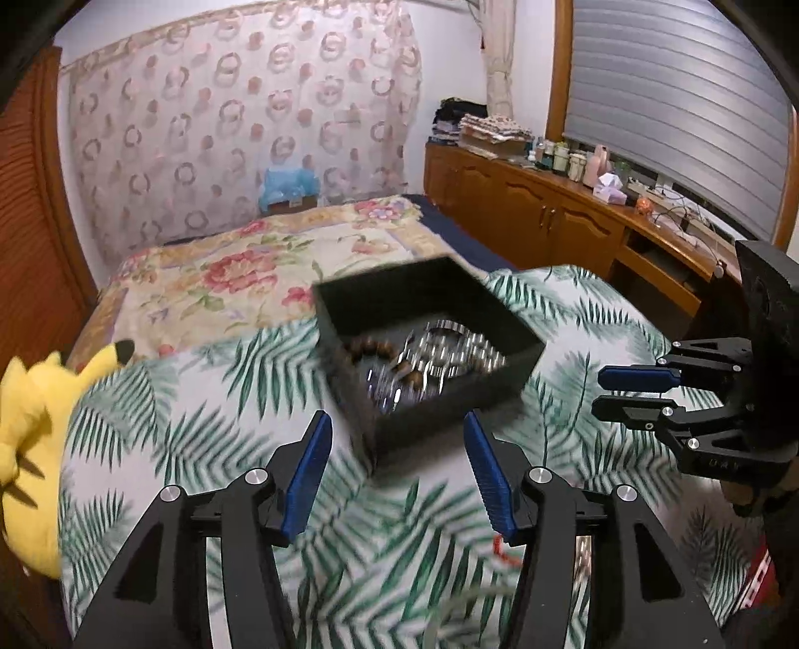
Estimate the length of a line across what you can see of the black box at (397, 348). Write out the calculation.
Real size ≈ 14.8 cm
Edge pixels: (328, 379), (500, 302)
Apparent size = √((500 - 328)² + (379 - 302)²) = 188 px
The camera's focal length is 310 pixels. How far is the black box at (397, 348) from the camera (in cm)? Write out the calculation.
Distance from the camera = focal length · real size / apparent size = 310 · 14.8 / 188 = 24.4 cm
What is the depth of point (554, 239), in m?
1.26
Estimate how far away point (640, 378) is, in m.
0.15
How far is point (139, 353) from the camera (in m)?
0.57
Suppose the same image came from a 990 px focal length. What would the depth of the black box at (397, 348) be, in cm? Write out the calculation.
Distance from the camera = focal length · real size / apparent size = 990 · 14.8 / 188 = 77.9 cm
